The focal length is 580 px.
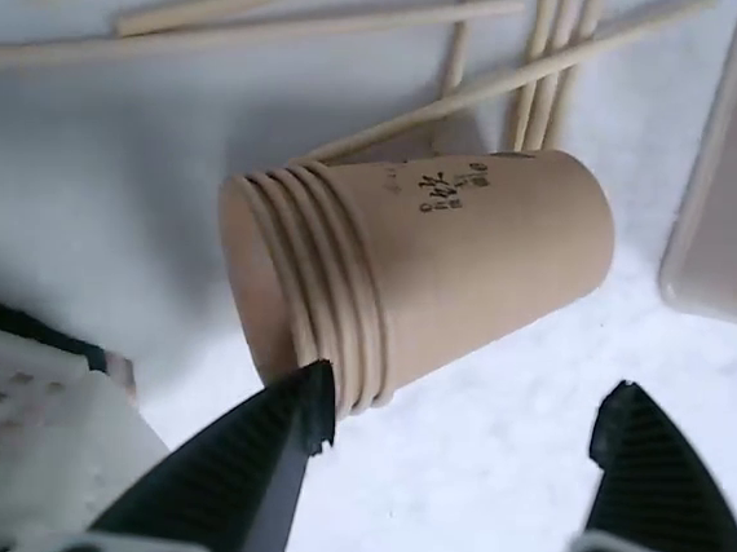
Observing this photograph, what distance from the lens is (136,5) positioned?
17.7 centimetres

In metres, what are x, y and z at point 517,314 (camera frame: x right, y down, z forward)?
(0.043, 0.011, 0.168)

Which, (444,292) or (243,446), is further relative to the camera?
(444,292)

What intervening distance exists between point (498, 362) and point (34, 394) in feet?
0.561

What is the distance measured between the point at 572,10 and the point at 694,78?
66mm

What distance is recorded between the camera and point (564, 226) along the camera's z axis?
168mm

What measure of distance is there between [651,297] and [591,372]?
43mm

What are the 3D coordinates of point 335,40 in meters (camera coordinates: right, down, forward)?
(-0.011, -0.079, 0.197)

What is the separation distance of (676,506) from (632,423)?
2.3 cm

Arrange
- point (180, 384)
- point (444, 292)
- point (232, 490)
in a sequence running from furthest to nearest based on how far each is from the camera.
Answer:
1. point (180, 384)
2. point (444, 292)
3. point (232, 490)

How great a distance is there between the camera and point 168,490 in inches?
3.54

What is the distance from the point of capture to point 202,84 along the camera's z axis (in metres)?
0.186

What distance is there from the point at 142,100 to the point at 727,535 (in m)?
0.181

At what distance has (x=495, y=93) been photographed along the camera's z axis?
0.218m

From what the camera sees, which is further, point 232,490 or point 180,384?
point 180,384

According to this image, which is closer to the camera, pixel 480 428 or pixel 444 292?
pixel 444 292

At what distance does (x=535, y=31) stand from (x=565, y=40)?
0.043 feet

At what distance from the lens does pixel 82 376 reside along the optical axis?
17.6cm

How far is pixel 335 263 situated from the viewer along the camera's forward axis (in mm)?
138

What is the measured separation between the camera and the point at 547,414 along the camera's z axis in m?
0.261

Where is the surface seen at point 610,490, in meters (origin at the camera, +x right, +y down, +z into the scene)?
(0.038, 0.034, 0.093)

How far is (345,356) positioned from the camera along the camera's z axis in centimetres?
14.1

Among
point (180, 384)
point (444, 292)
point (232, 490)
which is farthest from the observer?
point (180, 384)
